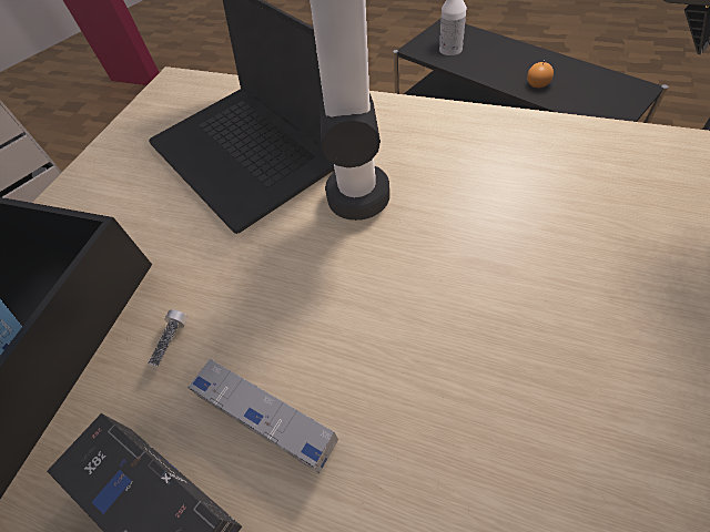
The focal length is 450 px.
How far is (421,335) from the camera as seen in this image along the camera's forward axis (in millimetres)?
625

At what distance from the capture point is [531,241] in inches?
27.44

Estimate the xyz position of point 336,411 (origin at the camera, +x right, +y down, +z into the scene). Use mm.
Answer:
(-24, 188, 576)

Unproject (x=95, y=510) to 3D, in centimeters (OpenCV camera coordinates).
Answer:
(-27.2, 25.7, 47.0)

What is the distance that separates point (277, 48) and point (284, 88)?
0.07 metres

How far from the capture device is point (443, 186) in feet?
2.57

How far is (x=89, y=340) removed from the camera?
0.65 m

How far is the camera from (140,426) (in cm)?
59.3

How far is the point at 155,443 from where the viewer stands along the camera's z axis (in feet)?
1.89

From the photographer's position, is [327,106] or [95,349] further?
[95,349]

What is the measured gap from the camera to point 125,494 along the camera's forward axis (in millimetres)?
476

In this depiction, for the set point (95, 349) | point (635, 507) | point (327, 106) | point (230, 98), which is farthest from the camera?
point (230, 98)

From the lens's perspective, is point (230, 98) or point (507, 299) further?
point (230, 98)

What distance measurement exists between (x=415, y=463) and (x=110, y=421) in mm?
362

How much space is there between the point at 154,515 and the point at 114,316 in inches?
13.11

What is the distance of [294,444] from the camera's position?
1.711ft

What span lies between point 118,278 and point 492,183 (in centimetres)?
62.6

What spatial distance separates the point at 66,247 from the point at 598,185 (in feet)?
2.98

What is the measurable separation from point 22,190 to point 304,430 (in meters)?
2.01

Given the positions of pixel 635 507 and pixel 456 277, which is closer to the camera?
pixel 635 507

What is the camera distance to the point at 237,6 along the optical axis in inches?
32.73

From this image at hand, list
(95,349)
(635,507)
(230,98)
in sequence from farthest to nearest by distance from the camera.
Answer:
(230,98) → (95,349) → (635,507)

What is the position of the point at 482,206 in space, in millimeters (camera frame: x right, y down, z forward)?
(212, -99, 748)
